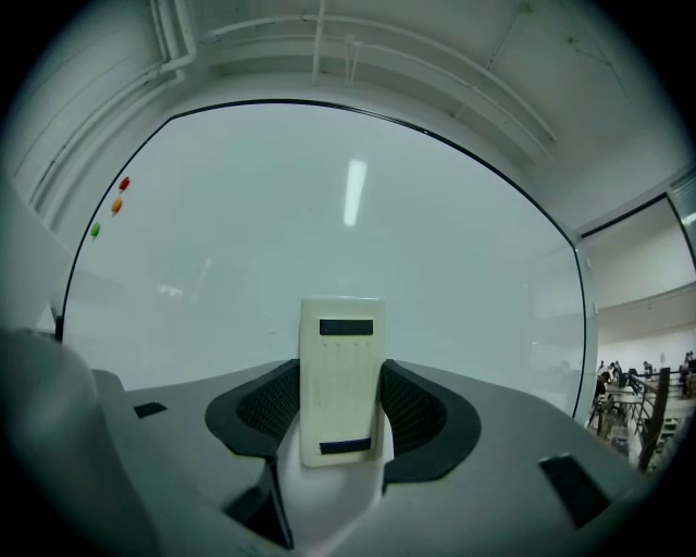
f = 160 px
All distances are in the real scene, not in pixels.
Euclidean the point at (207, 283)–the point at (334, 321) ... 11.8 centimetres.
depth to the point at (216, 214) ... 13.5 centimetres.
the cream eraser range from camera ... 8.8 centimetres.
